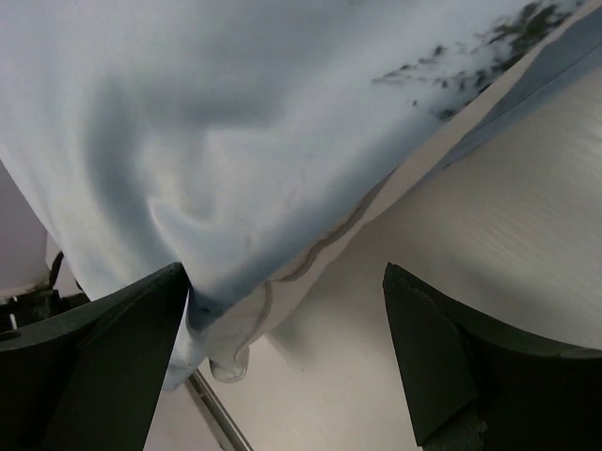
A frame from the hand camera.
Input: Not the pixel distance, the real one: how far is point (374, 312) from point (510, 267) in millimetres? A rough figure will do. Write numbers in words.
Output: ninety-four millimetres
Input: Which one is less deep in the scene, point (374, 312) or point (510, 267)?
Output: point (510, 267)
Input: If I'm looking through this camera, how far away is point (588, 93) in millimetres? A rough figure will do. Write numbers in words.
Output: one hundred sixty-five millimetres
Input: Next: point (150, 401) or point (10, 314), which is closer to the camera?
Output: point (150, 401)
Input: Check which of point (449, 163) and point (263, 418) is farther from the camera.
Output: point (263, 418)
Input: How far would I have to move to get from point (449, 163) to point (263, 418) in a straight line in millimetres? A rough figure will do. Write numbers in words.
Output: two hundred ninety-three millimetres
